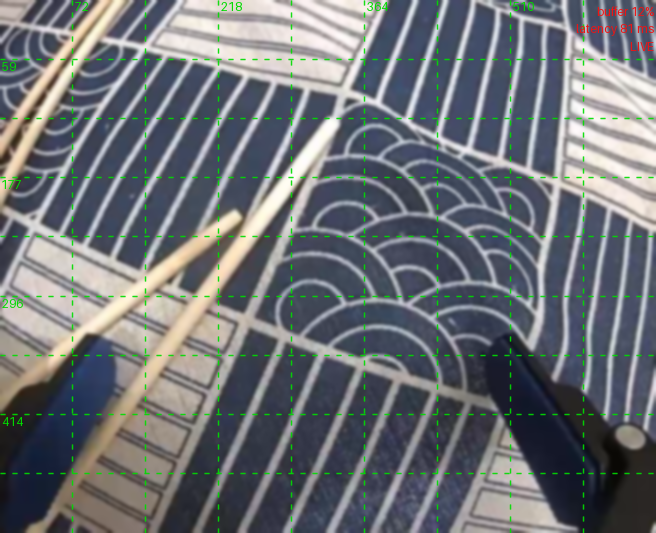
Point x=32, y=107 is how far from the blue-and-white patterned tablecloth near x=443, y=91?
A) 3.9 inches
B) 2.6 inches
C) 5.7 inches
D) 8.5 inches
C) 5.7 inches
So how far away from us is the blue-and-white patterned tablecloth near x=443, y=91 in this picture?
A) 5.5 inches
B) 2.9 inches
A) 5.5 inches
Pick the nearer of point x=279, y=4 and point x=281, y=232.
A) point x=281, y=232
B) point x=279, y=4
A) point x=281, y=232
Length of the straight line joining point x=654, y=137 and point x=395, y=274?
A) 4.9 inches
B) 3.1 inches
A) 4.9 inches
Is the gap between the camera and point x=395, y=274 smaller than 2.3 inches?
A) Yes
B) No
B) No
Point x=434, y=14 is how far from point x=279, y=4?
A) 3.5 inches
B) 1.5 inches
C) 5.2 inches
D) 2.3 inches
D) 2.3 inches
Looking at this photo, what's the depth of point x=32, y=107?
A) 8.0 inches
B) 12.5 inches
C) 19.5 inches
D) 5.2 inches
D) 5.2 inches
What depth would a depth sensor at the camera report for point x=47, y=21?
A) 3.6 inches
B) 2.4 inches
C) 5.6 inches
C) 5.6 inches
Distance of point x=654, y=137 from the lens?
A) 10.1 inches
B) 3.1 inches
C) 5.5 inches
C) 5.5 inches
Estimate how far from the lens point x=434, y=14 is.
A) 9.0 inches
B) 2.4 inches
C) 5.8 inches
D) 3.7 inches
C) 5.8 inches
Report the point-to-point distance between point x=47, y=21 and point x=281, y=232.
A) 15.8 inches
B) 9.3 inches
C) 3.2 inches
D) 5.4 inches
D) 5.4 inches
